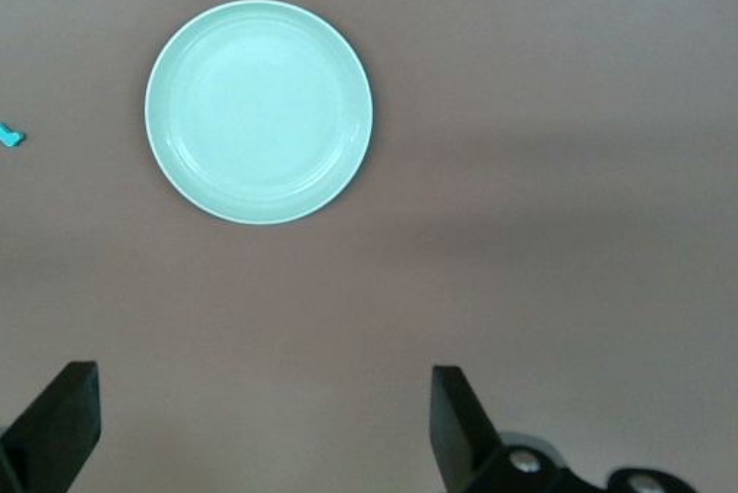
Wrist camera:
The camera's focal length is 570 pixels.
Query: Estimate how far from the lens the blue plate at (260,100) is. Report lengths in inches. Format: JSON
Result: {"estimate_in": 20.1}
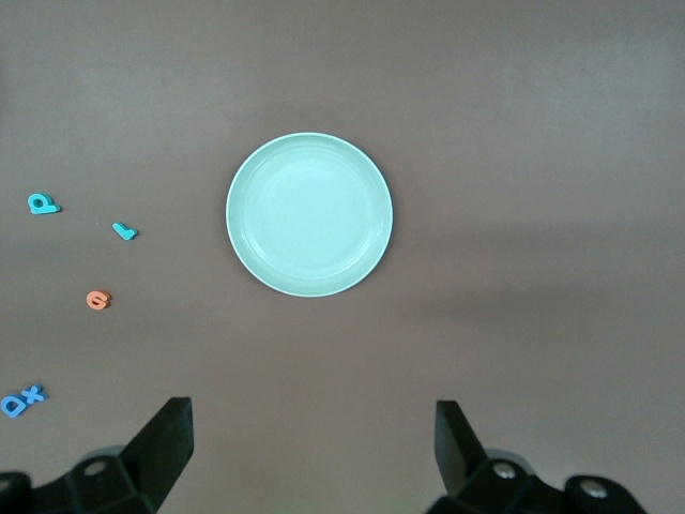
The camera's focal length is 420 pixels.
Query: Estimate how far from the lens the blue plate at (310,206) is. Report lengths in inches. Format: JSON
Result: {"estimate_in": 20.1}
